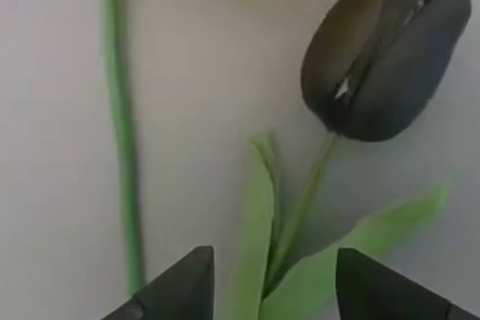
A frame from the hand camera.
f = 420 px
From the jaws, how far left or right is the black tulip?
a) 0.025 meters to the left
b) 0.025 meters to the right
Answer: b
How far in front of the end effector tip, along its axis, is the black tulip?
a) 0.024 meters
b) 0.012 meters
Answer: b
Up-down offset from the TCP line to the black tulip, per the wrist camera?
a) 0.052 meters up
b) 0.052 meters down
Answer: a
